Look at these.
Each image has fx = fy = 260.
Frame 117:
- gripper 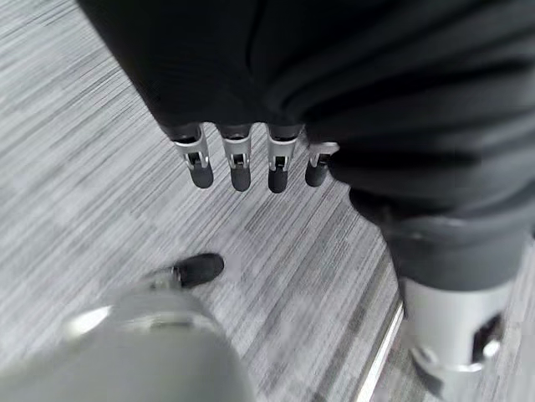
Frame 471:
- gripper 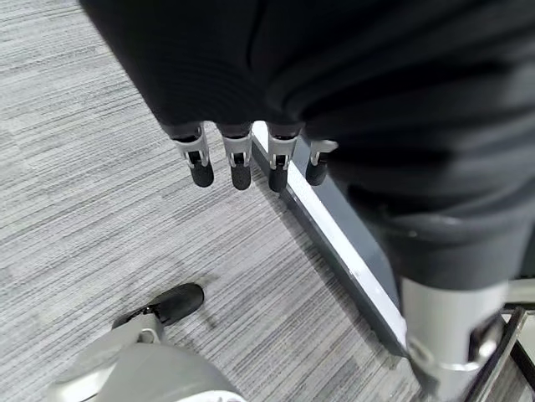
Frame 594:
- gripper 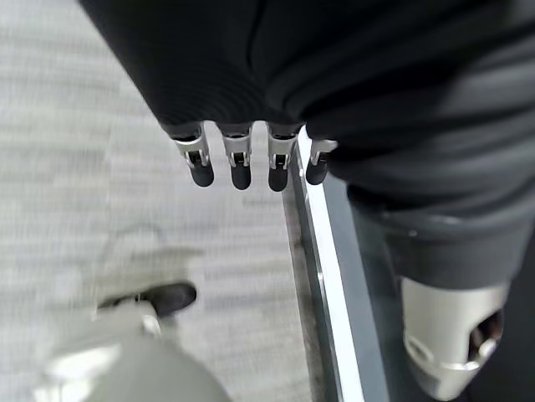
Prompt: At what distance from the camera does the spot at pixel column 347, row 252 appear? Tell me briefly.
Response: 556 mm, roughly.

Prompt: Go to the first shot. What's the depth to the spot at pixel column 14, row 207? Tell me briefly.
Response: Roughly 529 mm from the viewpoint.

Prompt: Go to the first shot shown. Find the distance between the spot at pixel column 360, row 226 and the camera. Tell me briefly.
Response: 737 mm.

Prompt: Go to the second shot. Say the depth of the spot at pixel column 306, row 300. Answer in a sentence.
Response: It's roughly 660 mm from the lens.

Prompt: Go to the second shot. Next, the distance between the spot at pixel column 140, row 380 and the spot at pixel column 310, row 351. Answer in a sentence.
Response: They're about 549 mm apart.

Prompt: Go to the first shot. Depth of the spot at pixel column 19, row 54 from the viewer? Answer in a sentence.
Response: That's 576 mm.

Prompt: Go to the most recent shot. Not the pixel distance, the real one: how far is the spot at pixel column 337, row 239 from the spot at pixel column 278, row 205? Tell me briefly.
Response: Best guess: 206 mm.

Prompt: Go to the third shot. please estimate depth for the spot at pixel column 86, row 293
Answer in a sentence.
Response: I'd say 532 mm.

